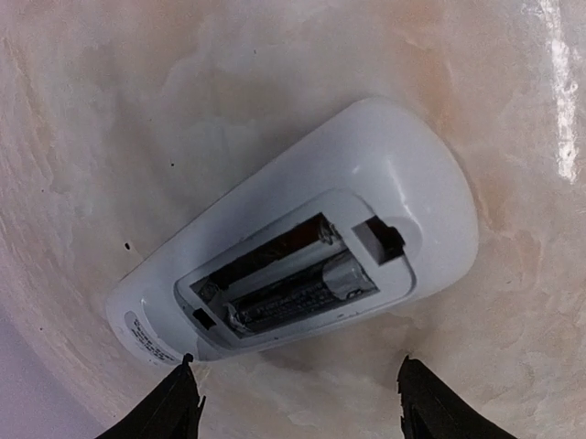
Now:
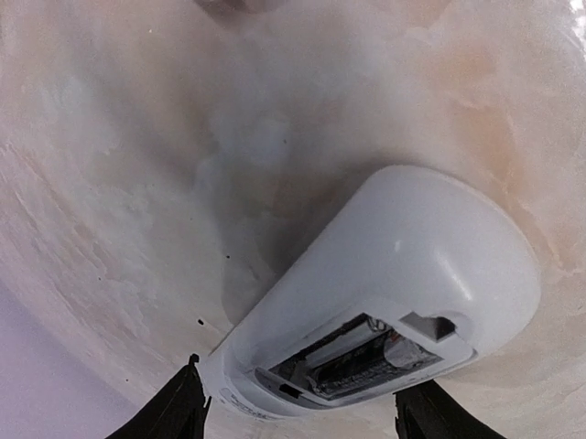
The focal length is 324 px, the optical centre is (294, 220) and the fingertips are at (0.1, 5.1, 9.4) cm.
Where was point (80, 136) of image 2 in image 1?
[76, 31]
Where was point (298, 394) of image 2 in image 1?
[210, 325]
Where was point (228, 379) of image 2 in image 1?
[140, 296]
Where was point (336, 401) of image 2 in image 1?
[249, 340]
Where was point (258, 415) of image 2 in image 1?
[155, 353]
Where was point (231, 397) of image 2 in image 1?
[133, 324]
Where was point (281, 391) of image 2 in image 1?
[194, 317]
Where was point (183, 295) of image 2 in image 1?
[119, 211]
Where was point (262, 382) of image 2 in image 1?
[178, 301]
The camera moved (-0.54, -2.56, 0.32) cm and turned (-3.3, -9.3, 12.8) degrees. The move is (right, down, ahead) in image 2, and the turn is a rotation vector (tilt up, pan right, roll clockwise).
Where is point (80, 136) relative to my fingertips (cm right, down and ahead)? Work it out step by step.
In image 1: (76, 31)
Lens distortion: too large to triangulate
Depth by eye ~ 8.3 cm
Right of the camera ~ -6.6 cm
Down from the camera ~ -2.6 cm
Offset = (right, down, depth) - fingertips = (-6.6, -2.6, 8.3) - (0.1, 5.1, 9.4) = (-6.7, -7.7, -1.1) cm
Would closing now pinch that exact spot? no
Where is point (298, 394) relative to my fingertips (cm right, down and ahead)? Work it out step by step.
In image 1: (210, 325)
Lens distortion: too large to triangulate
Depth by eye ~ 9.0 cm
Right of the camera ~ 0.1 cm
Down from the camera ~ 5.4 cm
Offset = (right, down, depth) - fingertips = (0.1, 5.4, 9.0) - (0.1, 5.1, 9.4) = (0.0, 0.3, -0.4) cm
Would closing now pinch that exact spot? yes
